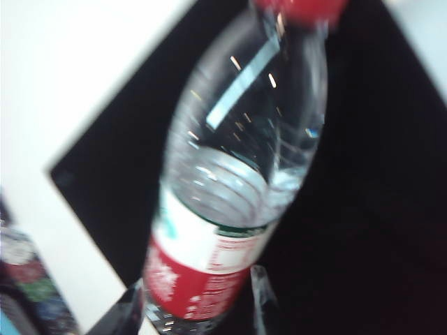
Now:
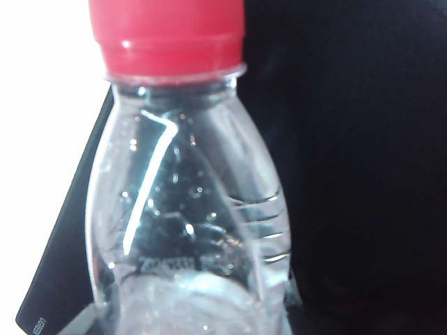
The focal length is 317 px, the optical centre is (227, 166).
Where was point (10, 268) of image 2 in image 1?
[66, 128]
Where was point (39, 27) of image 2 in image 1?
out of view
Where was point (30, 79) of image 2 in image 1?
out of view
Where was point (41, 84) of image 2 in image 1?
out of view
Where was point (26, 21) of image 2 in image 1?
out of view
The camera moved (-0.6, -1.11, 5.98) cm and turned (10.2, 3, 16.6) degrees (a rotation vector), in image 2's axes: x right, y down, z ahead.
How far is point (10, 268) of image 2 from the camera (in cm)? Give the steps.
Match in image 1: (66, 128)
Lens distortion: small
Corrected for the turn = (66, 128) rotated by (-10.2, -3, -16.6) degrees = (47, 235)
Parallax in x = 47 − 10 = 37 px
Pixels from centre = 47 − 227 = -180 px
Depth = (focal length × move right − pixels from centre × move ahead) ÷ parallax = (317 × (-0.6) − (-180) × 5.98) ÷ 37 = (-190.2 − (-1076.4)) ÷ 37 = 886.2 ÷ 37 = 24.0 cm
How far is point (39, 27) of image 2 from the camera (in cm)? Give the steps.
Match in image 1: out of view, so can't triangulate
Depth ≈ 12.5 cm
